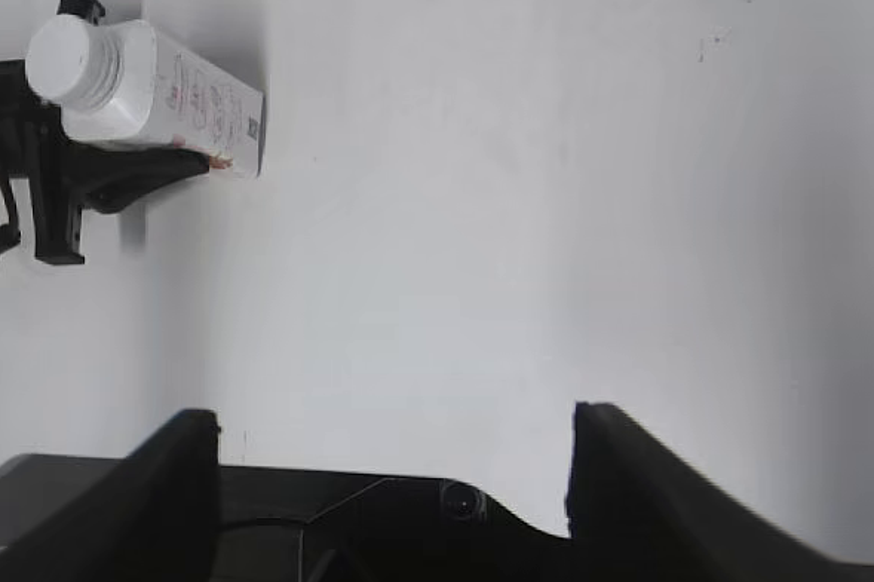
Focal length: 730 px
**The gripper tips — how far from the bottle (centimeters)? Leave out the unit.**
27.8

